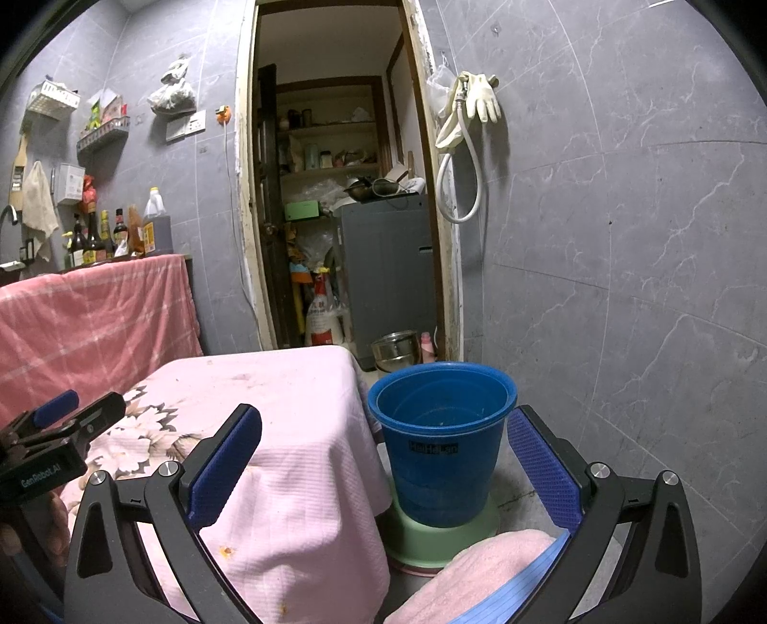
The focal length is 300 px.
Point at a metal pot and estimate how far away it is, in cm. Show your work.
Position in the image: (395, 352)
Edge pixels: (374, 357), (419, 344)
Apparent size = sqrt((419 - 374)^2 + (357 - 344)^2) = 47 px
Physical size ≈ 20.4 cm
Distance = focal length * physical size / apparent size = 300 * 20.4 / 47 = 130.2 cm
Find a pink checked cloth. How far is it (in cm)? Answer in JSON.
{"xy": [132, 326], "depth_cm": 49.5}
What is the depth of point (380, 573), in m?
0.318
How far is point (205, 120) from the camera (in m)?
0.740
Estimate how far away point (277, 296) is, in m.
1.725
